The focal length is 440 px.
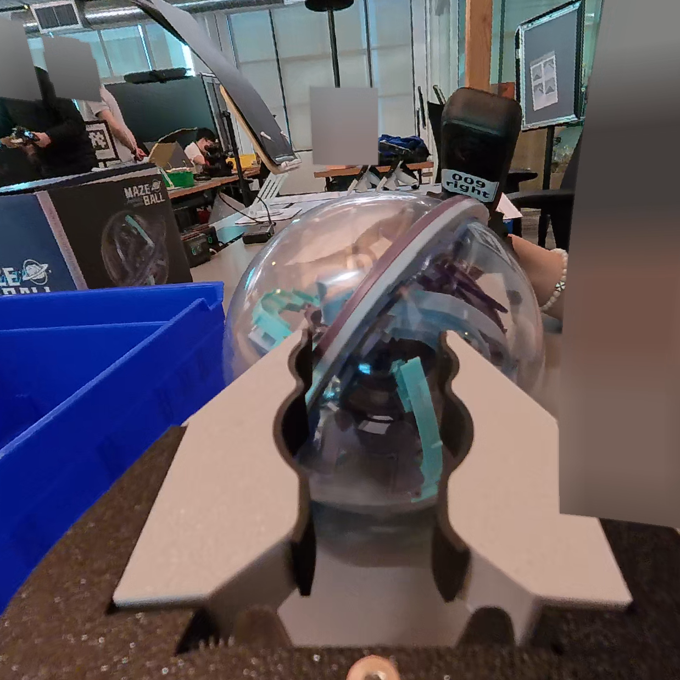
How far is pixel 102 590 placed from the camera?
0.208 ft

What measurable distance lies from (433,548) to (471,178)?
0.280m

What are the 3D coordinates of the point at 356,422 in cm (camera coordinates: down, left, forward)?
(3.1, -0.7, 15.9)

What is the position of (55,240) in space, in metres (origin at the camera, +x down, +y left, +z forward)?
(-0.085, 0.253, 0.435)

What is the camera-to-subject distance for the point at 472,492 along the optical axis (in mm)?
75

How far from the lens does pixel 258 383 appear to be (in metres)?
0.110

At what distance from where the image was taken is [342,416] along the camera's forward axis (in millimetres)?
159

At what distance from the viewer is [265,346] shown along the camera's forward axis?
172mm

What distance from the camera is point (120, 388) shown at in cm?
20.4

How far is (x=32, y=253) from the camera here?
0.450m

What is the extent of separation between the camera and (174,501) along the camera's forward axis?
7.7 centimetres

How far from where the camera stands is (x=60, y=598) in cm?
6.2

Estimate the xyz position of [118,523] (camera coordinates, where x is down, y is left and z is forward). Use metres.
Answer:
(0.031, 0.036, 0.074)
